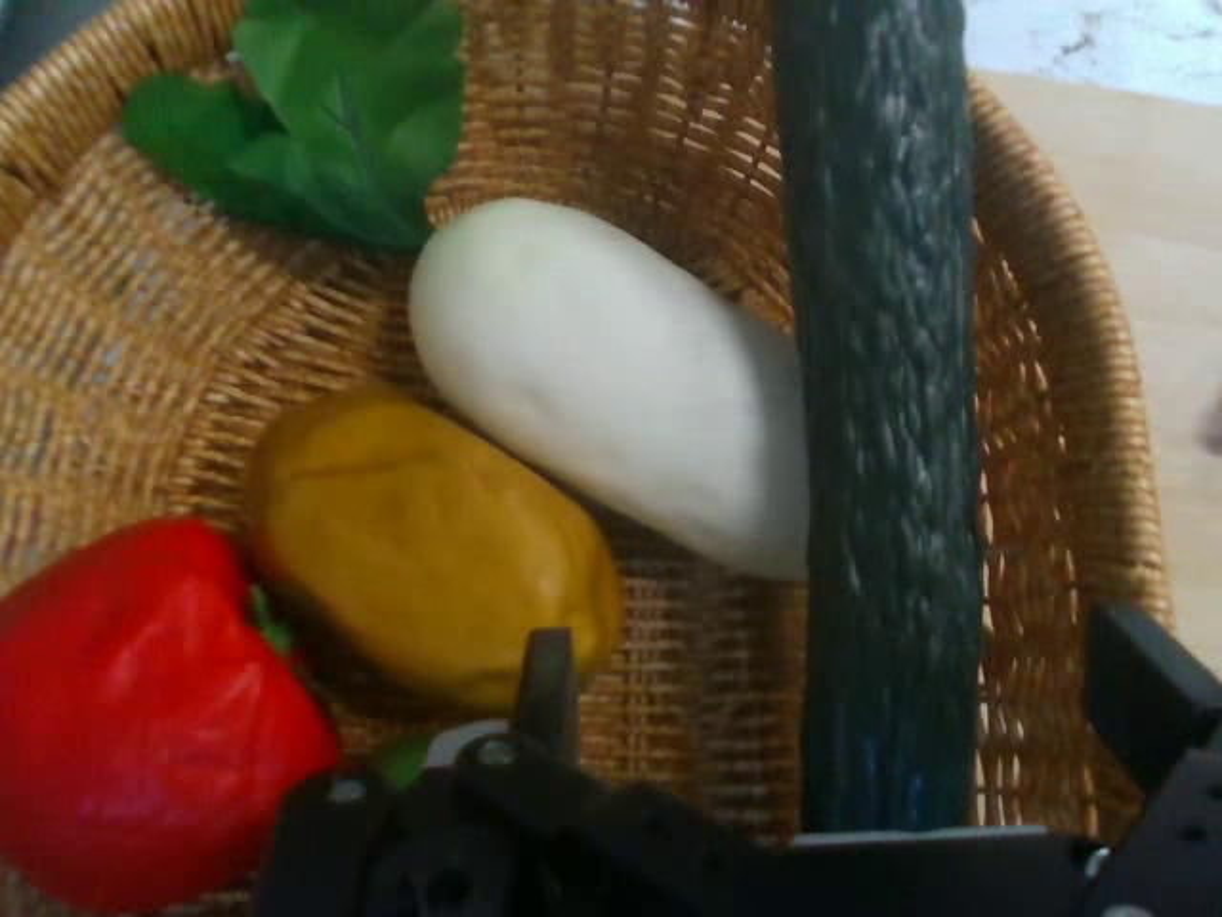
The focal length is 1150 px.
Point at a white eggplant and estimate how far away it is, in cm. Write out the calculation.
Position in the image: (611, 402)
Edges: (573, 484), (692, 275)
Span in pixels = sqrt((692 - 573)^2 + (484 - 275)^2) = 241 px
Real span ≈ 5.6 cm
Distance = focal length * real span / span in pixels = 1150 * 5.6 / 241 = 26.7 cm
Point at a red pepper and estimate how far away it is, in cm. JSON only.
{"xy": [142, 719], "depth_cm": 20.9}
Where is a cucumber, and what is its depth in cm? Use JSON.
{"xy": [884, 381], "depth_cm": 21.0}
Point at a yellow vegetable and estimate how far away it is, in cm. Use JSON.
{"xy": [432, 543], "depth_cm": 24.1}
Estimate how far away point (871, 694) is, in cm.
21.6
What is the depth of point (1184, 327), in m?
0.317
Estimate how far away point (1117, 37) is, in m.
0.355
